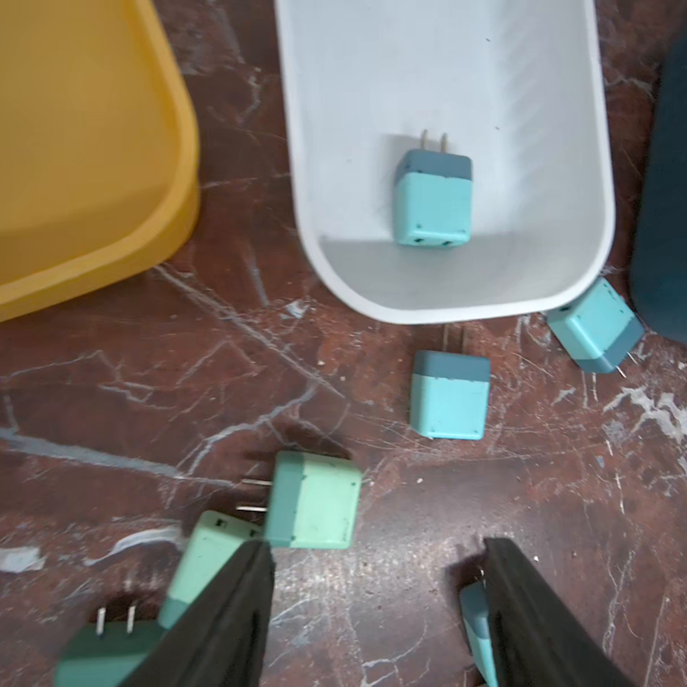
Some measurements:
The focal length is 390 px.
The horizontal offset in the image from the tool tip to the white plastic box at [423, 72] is 0.03 meters right.
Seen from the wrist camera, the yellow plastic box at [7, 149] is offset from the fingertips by 0.18 meters left.
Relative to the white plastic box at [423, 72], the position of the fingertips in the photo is lower.
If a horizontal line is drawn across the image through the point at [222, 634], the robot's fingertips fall above it.
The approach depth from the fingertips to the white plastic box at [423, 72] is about 0.23 meters.
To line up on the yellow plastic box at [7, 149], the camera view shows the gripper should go up.
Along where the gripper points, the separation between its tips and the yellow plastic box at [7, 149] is 0.15 meters.
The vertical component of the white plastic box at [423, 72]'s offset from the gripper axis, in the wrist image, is 0.12 meters up.
